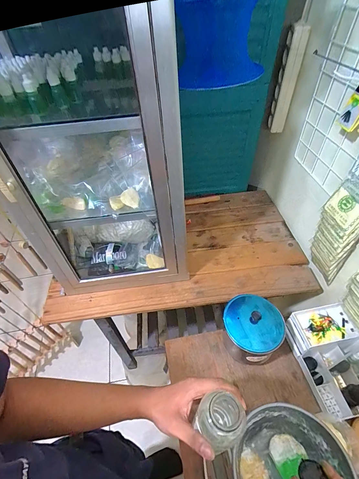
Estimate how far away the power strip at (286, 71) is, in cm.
70.0
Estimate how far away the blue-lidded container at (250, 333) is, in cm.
62.9
